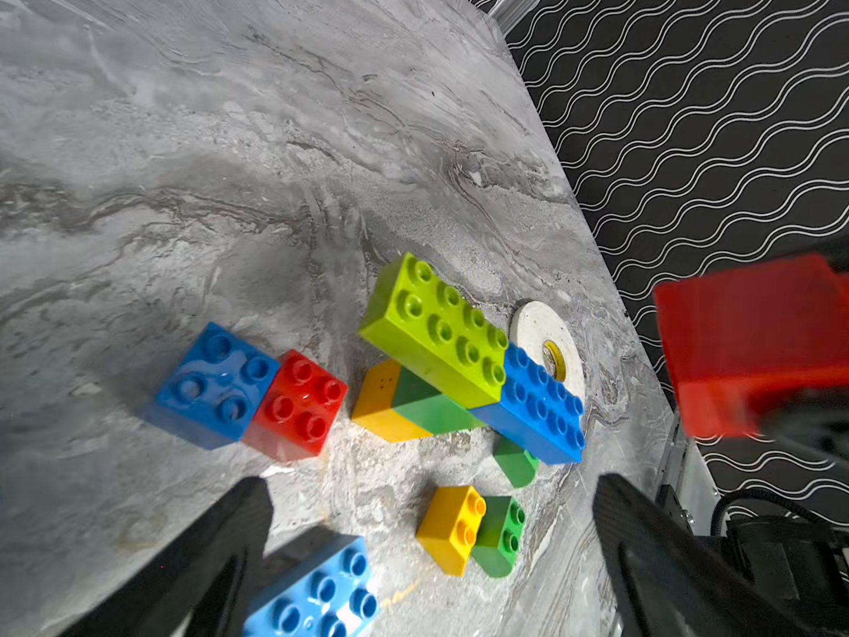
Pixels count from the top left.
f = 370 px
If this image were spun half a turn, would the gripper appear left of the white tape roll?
no
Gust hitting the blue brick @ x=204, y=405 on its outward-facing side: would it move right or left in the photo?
right
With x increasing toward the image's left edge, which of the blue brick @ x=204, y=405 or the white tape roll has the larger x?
the blue brick
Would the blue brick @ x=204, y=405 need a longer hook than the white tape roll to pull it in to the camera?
no
